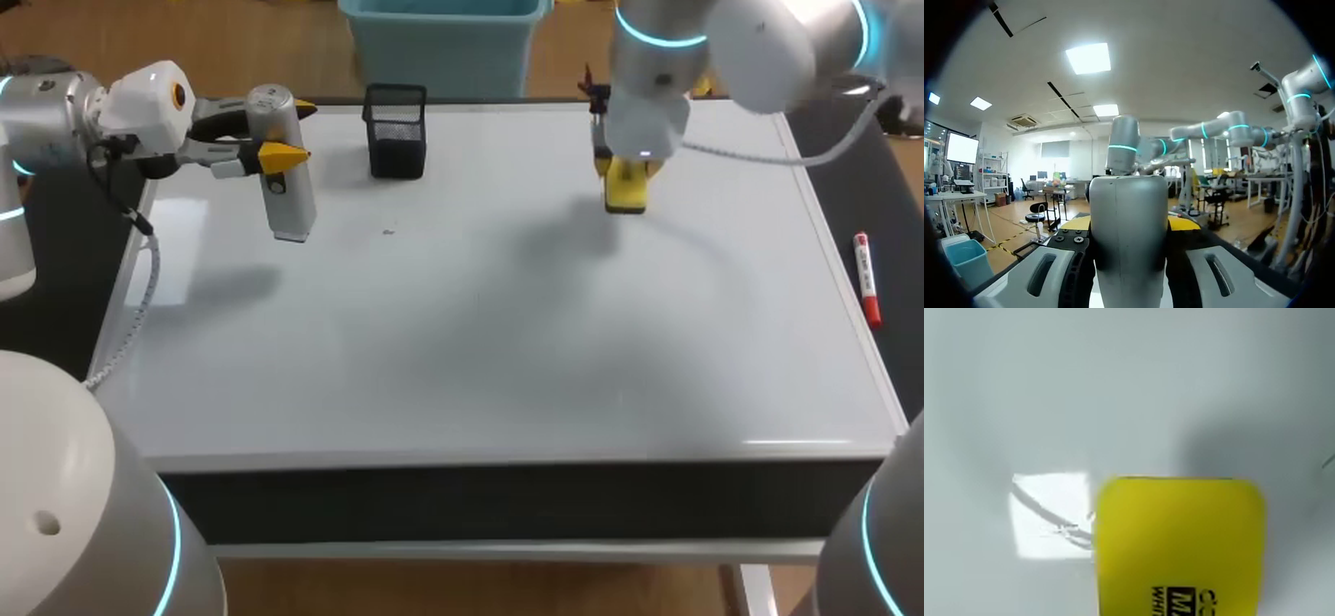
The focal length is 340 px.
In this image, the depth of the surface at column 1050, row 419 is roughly seven inches.
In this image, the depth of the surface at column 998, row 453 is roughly seven inches.
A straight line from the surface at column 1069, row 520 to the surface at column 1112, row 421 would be two inches long.
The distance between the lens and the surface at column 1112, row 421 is seven inches.
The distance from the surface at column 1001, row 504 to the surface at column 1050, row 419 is two inches.
